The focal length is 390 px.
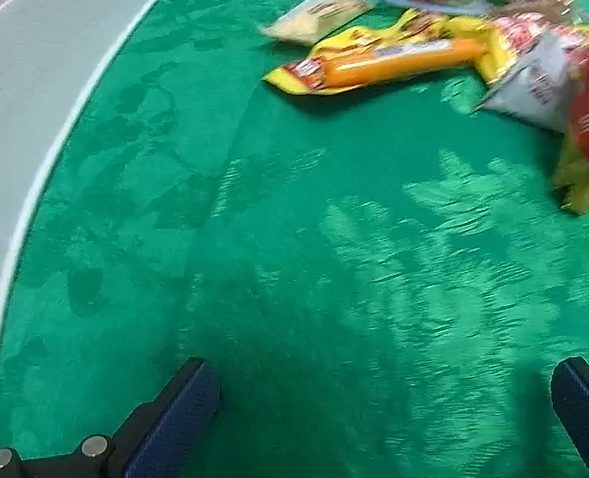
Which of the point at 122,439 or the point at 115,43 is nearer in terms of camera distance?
the point at 122,439

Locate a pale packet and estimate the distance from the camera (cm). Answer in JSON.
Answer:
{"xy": [313, 17], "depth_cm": 21.7}

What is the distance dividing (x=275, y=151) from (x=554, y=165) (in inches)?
5.14

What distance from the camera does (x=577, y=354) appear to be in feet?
0.335

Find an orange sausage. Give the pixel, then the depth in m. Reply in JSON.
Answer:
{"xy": [378, 62], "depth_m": 0.172}

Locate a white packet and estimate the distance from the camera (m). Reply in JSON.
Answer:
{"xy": [531, 77], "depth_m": 0.152}

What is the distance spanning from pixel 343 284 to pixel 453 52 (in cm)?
13.6

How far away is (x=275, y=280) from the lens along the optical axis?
0.136 m

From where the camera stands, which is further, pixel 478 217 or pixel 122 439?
pixel 478 217

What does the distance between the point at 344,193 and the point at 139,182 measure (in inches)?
3.85

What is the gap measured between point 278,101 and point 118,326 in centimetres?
13.3

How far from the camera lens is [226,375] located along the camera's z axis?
119 mm

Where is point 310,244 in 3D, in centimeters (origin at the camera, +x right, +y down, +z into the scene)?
(0.6, 0.2, 14.3)

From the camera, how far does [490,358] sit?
108mm

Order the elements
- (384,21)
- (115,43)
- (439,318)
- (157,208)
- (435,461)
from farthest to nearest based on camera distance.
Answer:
(115,43)
(384,21)
(157,208)
(439,318)
(435,461)

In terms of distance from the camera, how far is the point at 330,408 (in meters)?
0.109

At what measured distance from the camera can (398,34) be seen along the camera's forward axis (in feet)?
0.709

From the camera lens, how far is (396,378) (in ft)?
0.363

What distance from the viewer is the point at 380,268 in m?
0.133

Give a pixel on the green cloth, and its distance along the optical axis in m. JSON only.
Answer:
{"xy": [378, 255], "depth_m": 0.137}

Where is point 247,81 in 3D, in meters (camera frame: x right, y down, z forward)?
(-0.031, -0.090, 0.214)
